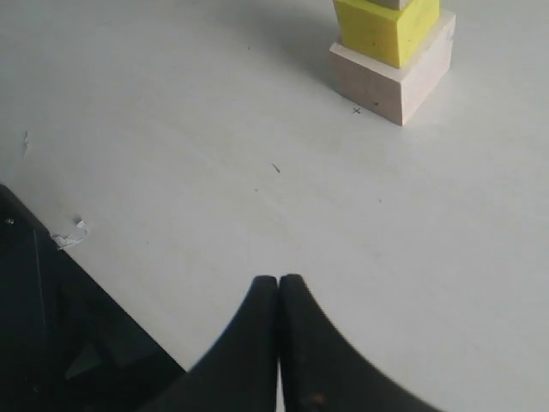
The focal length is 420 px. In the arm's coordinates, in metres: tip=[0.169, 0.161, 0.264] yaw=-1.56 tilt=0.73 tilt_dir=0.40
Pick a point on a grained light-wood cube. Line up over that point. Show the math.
Grained light-wood cube: pixel (391, 92)
Going straight down, the gripper lands at: (371, 320)
Offset right in the picture ≈ 0.034 m
Offset up in the picture ≈ 0.201 m
Picture right, in the arm's axes = (cos(yaw), sin(yaw)) = (cos(-1.56), sin(-1.56)) = (0.011, -1.000)
Picture up, in the arm's axes = (-sin(yaw), cos(yaw)) = (1.000, 0.011)
Move = offset right × picture right + offset up × picture up = 0.034 × (0.011, -1.000) + 0.201 × (1.000, 0.011) = (0.201, -0.032) m
New position = tip + move = (0.169, 0.161) + (0.201, -0.032) = (0.370, 0.129) m
Length of the move = √(0.201² + (-0.032)²) = 0.204 m
Already lined up (within 0.02 m)? 0.204 ≥ 0.02, so no
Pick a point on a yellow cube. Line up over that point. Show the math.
Yellow cube: pixel (388, 34)
Going straight down, the gripper lands at: (371, 320)
Offset right in the picture ≈ 0.035 m
Offset up in the picture ≈ 0.217 m
Picture right, in the arm's axes = (cos(yaw), sin(yaw)) = (cos(-1.56), sin(-1.56)) = (0.011, -1.000)
Picture up, in the arm's axes = (-sin(yaw), cos(yaw)) = (1.000, 0.011)
Move = offset right × picture right + offset up × picture up = 0.035 × (0.011, -1.000) + 0.217 × (1.000, 0.011) = (0.217, -0.033) m
New position = tip + move = (0.169, 0.161) + (0.217, -0.033) = (0.386, 0.128) m
Length of the move = √(0.217² + (-0.033)²) = 0.219 m
Already lined up (within 0.02 m)? 0.219 ≥ 0.02, so no
